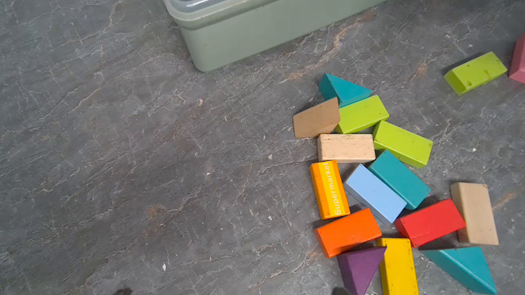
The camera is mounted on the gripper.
Q: Estimate how far from the lens the purple triangle is. Give it in mm.
A: 253
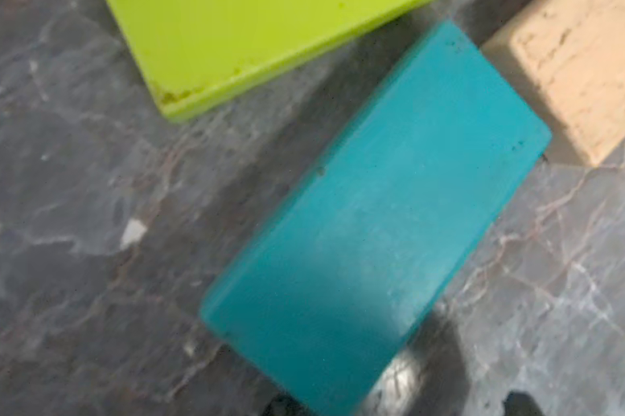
Q: Estimate how far from the lens the teal block at pixel x=331, y=287 is. Give it in mm.
A: 86
